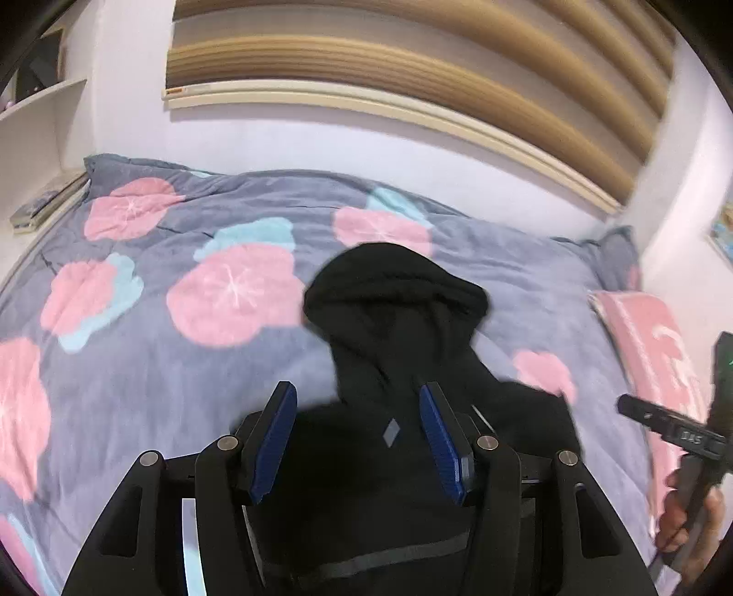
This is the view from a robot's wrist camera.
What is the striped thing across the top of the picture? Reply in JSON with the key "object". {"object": "window blind"}
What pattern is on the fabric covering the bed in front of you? Large pink and light blue flowers
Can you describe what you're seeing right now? I see a black garment lying on a bed with a grey-blue floral cover, with a striped blind above it, gripper fingers in front and a hand holding a dark device on the right.
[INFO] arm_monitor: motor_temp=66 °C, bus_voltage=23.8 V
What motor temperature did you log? The logged motor temperature was 66 °C.
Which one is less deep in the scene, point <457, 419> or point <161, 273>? point <457, 419>
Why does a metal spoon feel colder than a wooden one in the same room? Metal conducts heat away from your skin faster than wood does.
